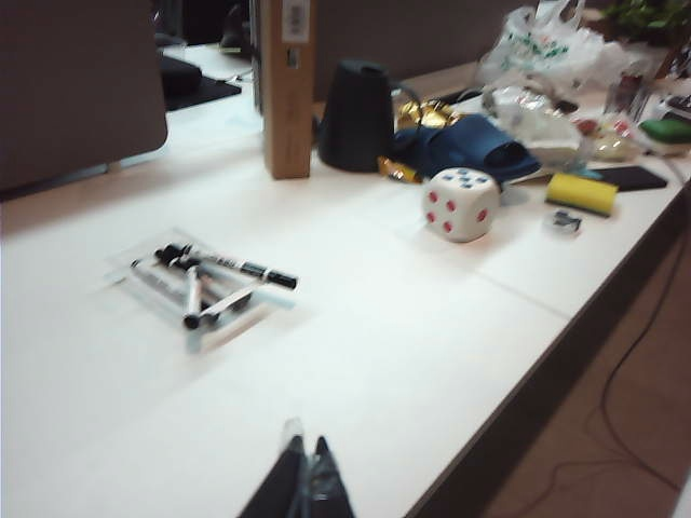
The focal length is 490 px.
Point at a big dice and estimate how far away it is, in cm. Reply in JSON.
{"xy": [461, 204], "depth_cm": 67.0}
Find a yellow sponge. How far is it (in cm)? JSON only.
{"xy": [582, 193], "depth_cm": 80.2}
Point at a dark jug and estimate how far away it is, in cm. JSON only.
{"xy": [358, 114], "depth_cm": 84.1}
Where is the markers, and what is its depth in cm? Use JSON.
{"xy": [225, 262], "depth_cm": 55.6}
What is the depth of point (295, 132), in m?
0.80
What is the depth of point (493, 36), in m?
1.70
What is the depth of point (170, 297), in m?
0.56
